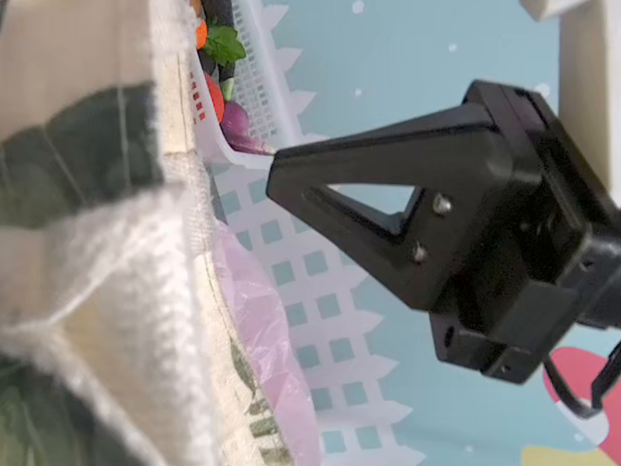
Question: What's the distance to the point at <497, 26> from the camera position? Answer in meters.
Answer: ~0.712 m

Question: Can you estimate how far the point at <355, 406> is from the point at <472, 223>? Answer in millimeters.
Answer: ~618 mm

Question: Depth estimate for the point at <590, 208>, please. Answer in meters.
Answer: ~0.190 m

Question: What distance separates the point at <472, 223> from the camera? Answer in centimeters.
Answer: ~20.6 cm

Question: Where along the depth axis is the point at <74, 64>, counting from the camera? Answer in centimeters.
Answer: ~7.5 cm

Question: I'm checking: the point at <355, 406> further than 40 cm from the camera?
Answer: yes

